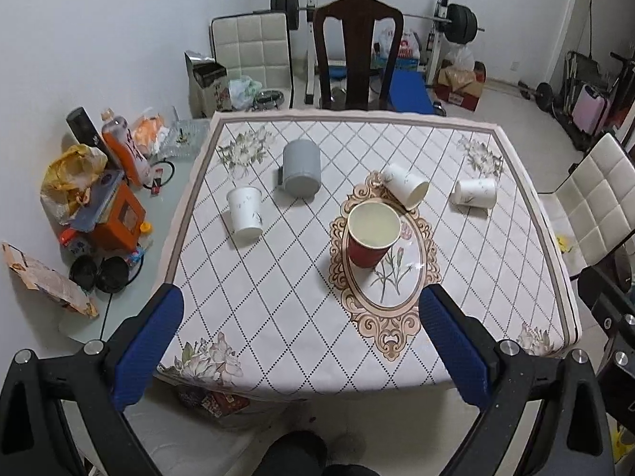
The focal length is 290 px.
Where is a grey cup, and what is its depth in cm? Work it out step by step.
Location: (301, 171)
Opposite edges: (299, 139), (299, 197)
Span in pixels = 197 - 139 = 58 px
Physical span ≈ 12.6 cm
Distance = focal length · physical span / span in pixels = 290 · 12.6 / 58 = 63.0 cm
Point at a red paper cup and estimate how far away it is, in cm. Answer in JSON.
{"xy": [372, 222], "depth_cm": 46.2}
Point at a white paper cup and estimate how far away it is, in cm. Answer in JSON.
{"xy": [472, 192], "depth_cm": 55.8}
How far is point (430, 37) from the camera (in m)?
1.944
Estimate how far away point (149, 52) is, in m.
0.822
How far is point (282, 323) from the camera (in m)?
0.471
